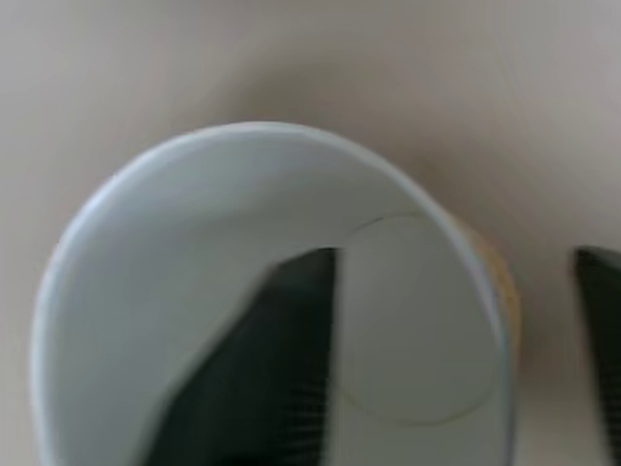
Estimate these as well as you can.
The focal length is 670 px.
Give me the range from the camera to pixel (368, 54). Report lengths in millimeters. Approx. 173 mm
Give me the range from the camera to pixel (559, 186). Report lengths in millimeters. Approx. 155 mm
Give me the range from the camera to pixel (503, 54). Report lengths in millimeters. Approx. 160 mm
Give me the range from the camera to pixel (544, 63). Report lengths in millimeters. Approx. 156 mm
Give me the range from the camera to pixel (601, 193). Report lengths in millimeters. Approx. 151 mm
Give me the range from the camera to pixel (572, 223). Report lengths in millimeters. Approx. 153 mm
